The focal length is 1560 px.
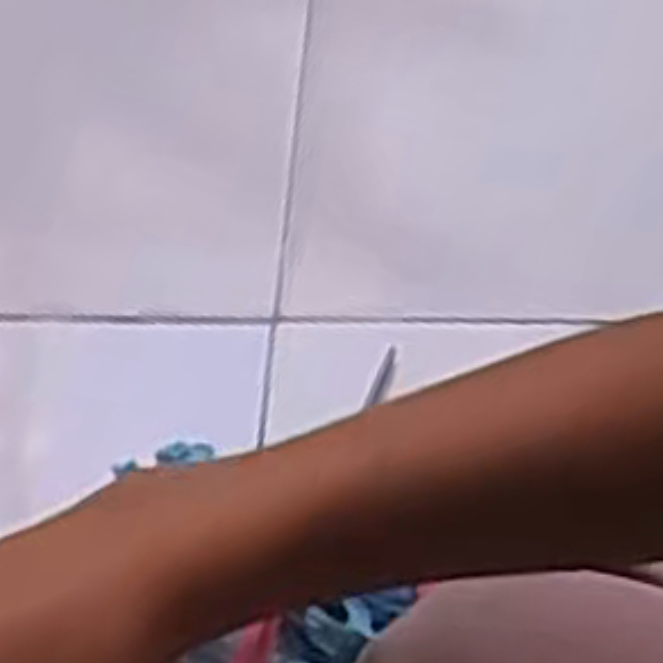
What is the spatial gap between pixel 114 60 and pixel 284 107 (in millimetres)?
189

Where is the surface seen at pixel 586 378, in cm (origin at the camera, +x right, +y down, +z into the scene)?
(6.4, 1.2, 39.0)

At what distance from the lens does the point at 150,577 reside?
32.5cm

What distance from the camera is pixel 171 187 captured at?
178.4 cm

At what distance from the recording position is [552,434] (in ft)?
1.220

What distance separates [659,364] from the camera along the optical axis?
15.58 inches

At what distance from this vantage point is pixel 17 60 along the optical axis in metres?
1.577

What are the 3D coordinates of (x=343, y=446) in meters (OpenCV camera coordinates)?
(0.003, 0.025, 0.356)

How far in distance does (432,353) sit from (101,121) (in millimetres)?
749

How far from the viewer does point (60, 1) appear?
1.496 meters

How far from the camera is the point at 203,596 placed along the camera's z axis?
1.087ft

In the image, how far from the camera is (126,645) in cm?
32.0

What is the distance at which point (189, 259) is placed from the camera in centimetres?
189.7

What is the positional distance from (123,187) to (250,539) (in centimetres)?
146.9

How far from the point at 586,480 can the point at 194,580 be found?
0.102 m

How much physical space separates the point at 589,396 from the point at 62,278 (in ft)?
5.037

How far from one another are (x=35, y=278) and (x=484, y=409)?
154.2cm

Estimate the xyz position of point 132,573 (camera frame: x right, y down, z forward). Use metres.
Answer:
(-0.039, 0.048, 0.324)
